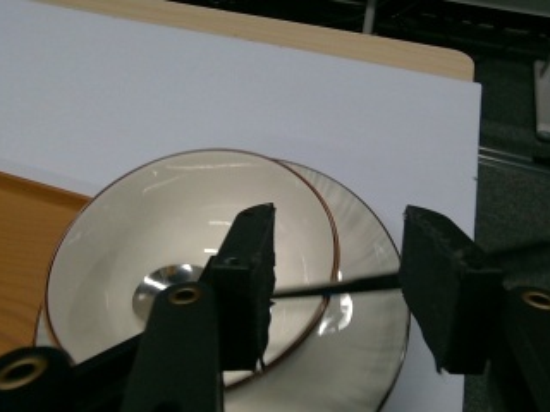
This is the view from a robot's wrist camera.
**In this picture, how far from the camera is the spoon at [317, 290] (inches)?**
5.6 in

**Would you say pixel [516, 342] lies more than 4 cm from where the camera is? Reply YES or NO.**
YES

